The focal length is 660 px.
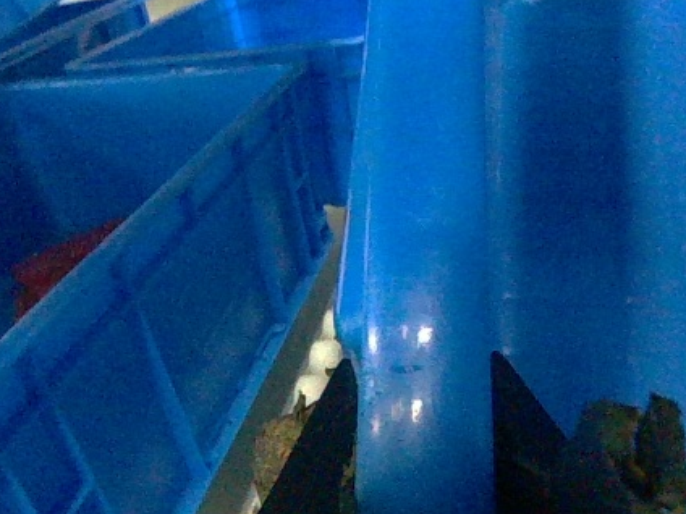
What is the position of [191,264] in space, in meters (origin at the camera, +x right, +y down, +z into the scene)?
(-0.082, 0.004, 0.358)

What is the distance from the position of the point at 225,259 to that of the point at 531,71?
21.1 centimetres

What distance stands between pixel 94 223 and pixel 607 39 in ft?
1.730

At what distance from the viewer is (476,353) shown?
0.077 meters

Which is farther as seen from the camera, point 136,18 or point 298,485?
point 136,18

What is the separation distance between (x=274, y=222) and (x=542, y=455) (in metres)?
0.396

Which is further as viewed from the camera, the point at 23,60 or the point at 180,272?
the point at 23,60

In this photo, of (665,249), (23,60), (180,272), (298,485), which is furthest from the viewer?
(23,60)

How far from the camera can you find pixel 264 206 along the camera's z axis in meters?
0.445

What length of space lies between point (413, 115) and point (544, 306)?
15.6cm

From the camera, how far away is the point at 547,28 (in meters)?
0.282

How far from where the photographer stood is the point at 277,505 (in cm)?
6.9

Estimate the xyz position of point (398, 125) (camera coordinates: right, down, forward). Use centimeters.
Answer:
(0.8, -1.8, 9.0)

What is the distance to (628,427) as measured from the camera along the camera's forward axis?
0.222 feet

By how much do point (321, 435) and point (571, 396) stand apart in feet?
0.508

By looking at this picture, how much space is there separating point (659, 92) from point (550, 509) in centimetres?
23.5

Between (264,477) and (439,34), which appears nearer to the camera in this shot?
(264,477)

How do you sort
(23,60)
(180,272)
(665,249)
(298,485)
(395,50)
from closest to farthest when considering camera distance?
1. (298,485)
2. (395,50)
3. (665,249)
4. (180,272)
5. (23,60)

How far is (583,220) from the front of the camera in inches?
9.52

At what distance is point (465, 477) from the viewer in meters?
0.071

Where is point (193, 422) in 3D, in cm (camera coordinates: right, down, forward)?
(-8.1, 9.1, 36.2)

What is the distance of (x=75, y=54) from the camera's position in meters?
0.840

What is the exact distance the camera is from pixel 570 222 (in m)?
0.243
